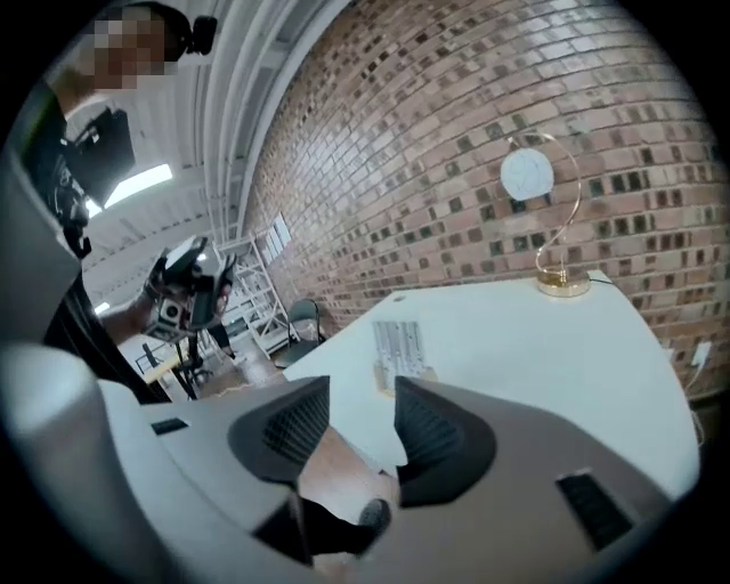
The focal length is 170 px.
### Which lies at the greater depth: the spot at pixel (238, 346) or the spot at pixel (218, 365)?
spot at pixel (238, 346)

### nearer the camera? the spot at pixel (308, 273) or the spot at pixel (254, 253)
spot at pixel (308, 273)

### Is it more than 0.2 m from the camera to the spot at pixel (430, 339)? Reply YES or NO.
YES

